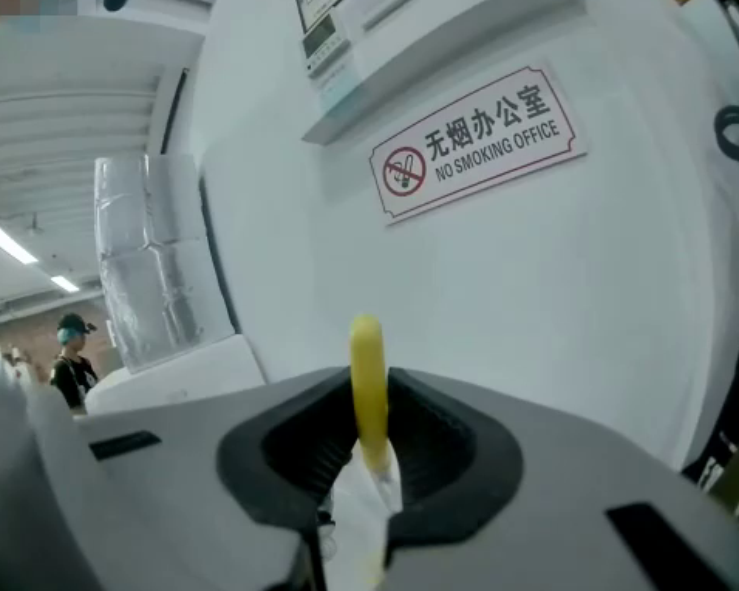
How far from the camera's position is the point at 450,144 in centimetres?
22.7

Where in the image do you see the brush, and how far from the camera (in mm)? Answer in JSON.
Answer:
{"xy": [367, 384], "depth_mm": 95}

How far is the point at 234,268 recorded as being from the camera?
2.172 feet

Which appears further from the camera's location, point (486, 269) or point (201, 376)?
point (201, 376)

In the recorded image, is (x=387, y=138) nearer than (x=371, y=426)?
No

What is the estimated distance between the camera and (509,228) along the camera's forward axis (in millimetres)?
221

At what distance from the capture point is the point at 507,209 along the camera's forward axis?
0.216m

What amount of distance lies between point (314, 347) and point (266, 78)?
0.638 metres

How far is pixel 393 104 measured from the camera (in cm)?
25.1

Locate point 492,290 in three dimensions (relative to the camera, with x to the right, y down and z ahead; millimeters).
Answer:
(142, -3, 252)

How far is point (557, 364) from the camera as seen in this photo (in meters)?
0.224

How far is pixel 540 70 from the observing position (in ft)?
0.452

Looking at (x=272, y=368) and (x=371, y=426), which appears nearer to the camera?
(x=371, y=426)

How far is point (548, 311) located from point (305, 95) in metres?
0.446

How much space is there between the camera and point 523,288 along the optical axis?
229mm

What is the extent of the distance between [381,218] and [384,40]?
0.235m

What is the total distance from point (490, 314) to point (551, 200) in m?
0.145

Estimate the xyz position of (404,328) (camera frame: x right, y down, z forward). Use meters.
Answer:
(0.051, 0.050, 0.346)
